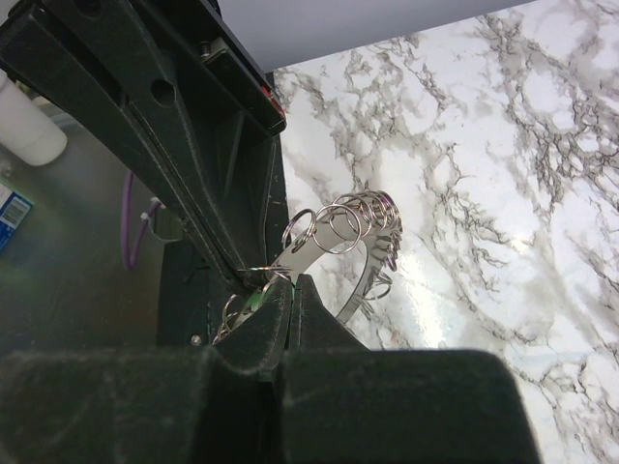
From the camera, how far is the point at (317, 109), in centimeters? Roughly is fine. -> 56 centimeters
What's the range from the camera to the point at (316, 33), in centimeters? Roughly is fine. -> 62 centimeters
Need the farther of the point at (567, 72) and the point at (252, 300) from the camera. -> the point at (567, 72)
Is the point at (163, 174) at less than 9 centimeters from the camera? Yes or no? -> no
Estimate how far from the lens the point at (250, 183) is. (Unit: centimeters) Roughly is fine. -> 18 centimeters
